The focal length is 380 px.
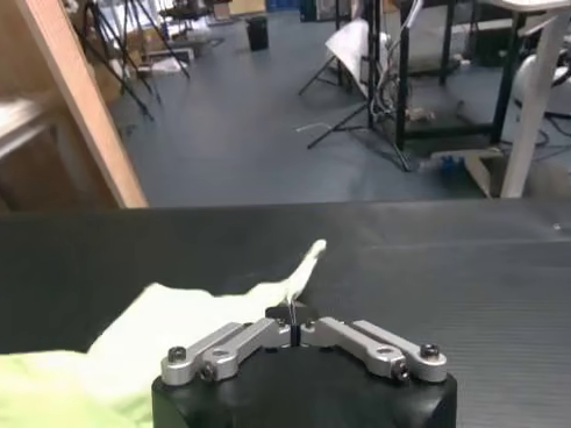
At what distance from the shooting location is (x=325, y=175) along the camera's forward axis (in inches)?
79.77

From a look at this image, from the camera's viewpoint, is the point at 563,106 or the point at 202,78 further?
the point at 202,78

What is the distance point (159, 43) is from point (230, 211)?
5.402 meters

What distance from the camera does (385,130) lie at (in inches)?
90.48

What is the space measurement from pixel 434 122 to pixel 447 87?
626 millimetres

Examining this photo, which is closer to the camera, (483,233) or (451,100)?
(483,233)

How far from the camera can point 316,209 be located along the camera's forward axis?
15.32 inches

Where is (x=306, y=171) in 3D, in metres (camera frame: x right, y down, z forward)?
(0.111, -0.228, 2.079)

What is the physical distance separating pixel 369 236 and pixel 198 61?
4.842 m

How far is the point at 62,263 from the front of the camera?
371 millimetres

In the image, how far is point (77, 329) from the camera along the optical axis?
0.983 feet

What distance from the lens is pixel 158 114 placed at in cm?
322.7

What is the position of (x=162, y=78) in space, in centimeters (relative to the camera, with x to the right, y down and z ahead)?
(-136.6, -149.7, 419.0)

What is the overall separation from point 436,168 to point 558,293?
1757 mm

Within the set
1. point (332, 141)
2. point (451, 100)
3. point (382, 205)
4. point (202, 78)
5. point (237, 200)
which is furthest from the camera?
point (202, 78)

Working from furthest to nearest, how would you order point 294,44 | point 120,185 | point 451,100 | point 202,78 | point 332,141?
point 294,44, point 202,78, point 451,100, point 332,141, point 120,185

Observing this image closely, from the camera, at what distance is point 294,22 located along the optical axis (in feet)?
19.066

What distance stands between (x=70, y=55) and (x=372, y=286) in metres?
1.051

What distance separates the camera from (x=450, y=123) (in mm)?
2315

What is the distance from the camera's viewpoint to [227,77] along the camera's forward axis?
3901 mm

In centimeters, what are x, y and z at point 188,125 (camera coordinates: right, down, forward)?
(-74.5, -68.3, 292.6)

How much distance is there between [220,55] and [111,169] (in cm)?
417.7
